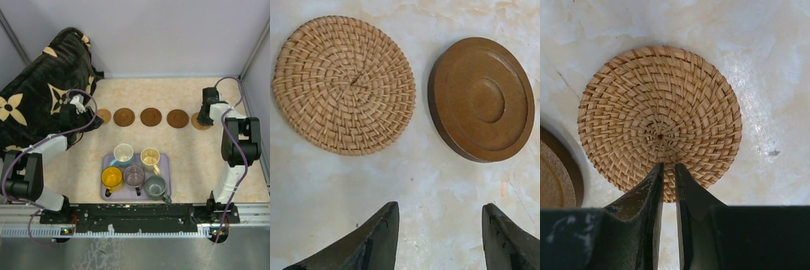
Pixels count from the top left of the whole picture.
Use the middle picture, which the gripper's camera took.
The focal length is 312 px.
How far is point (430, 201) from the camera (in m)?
0.246
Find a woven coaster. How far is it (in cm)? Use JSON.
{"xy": [344, 84], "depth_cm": 21.3}
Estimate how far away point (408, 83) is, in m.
0.239
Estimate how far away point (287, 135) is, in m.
0.199
